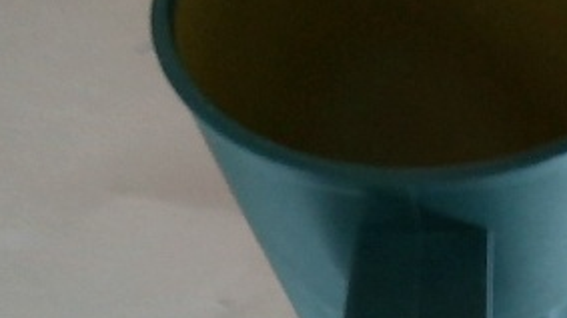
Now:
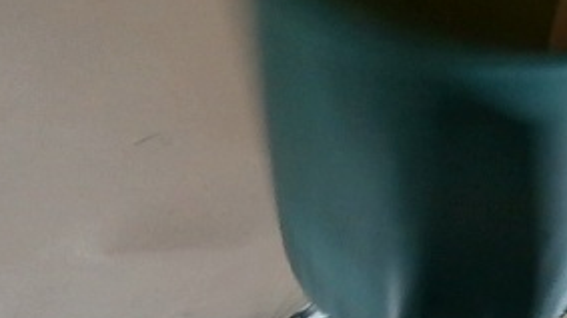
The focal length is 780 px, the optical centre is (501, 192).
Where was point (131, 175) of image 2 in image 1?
[140, 87]
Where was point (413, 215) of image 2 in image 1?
moved
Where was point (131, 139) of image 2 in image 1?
[134, 35]
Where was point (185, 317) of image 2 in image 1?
[224, 305]
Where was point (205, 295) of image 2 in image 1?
[243, 278]
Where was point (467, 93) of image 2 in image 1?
moved
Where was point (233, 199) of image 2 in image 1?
hidden
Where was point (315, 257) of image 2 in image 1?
moved
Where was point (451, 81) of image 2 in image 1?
moved
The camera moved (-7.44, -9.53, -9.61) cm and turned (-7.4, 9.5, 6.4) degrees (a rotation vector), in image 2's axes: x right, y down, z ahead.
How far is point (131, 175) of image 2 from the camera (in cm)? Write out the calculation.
In image 1: (140, 87)
Lens distortion: small
With the camera's turn undone = (140, 87) rotated by (7.4, -9.5, -6.4) degrees = (-61, 20)
Shift in x = -61 − 131 = -192 px
Pixels from centre = -61 − 501 = -562 px
Depth = (focal length × move right − pixels from centre × move ahead) / shift = (780 × (-7.44) − (-562) × (-9.61)) / (-192) = (-5803.2 − 5400.82) / (-192) = -11204.02 / (-192) = 58.4 cm
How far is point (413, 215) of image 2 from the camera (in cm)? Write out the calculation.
In image 1: it moved, so can't triangulate
Depth by eye ≈ 12.5 cm
